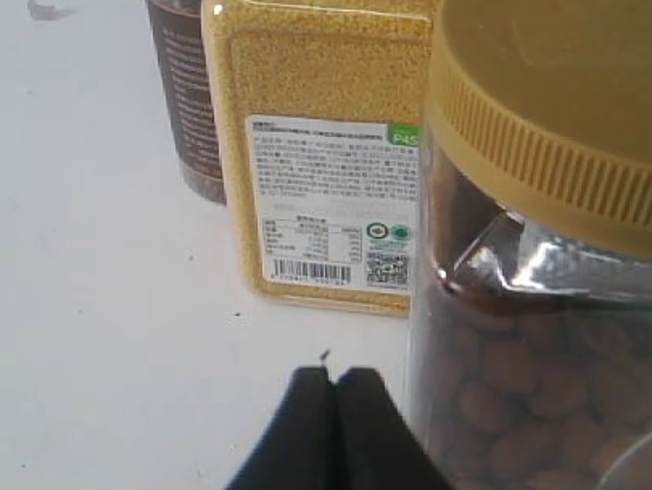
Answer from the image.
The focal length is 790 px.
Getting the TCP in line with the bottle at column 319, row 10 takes 0.003 m to the left and 0.047 m up.
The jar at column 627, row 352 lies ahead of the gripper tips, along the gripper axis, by 0.034 m.
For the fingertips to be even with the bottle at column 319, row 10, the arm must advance 0.122 m.
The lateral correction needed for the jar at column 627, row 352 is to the right.
